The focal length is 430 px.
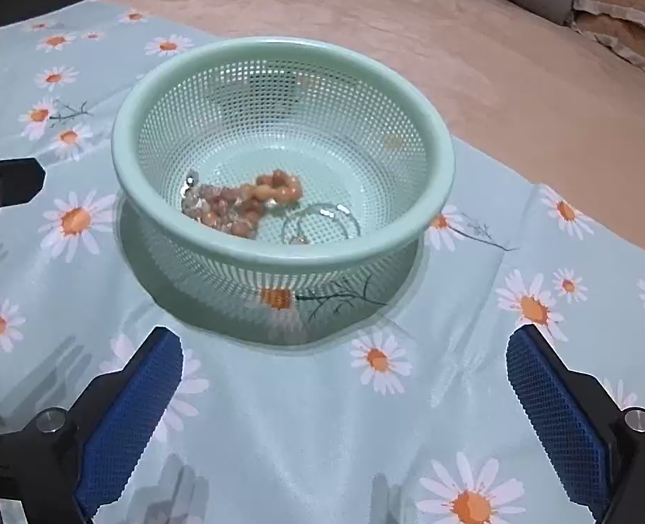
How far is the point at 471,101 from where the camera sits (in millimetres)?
468

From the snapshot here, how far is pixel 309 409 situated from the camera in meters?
0.219

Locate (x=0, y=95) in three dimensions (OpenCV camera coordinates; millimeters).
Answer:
(-345, -162, 337)

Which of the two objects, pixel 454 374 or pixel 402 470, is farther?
pixel 454 374

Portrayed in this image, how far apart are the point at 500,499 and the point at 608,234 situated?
0.941 feet

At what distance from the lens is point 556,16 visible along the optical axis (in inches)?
39.64

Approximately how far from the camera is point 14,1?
1.078m

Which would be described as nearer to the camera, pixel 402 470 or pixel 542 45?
pixel 402 470

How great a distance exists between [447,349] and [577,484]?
0.190 metres

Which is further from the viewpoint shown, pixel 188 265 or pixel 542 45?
pixel 542 45

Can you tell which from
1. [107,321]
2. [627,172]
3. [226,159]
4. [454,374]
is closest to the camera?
[107,321]

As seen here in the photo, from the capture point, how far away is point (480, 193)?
1.167ft

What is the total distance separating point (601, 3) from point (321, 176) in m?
1.261

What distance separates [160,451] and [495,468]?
0.178m

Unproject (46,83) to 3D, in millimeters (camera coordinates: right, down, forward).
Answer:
(-300, -182, 365)

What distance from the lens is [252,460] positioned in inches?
7.70

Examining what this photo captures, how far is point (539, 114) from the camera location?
0.495 metres

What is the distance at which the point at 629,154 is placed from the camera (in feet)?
1.618

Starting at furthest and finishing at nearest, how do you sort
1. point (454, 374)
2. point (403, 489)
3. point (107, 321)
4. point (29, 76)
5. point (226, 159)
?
point (29, 76) → point (226, 159) → point (454, 374) → point (107, 321) → point (403, 489)

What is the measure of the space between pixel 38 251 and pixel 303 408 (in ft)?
0.646

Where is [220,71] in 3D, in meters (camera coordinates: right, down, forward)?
(-0.078, -0.141, 0.297)

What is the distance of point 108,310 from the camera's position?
22.8 centimetres

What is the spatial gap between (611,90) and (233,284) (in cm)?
84.3
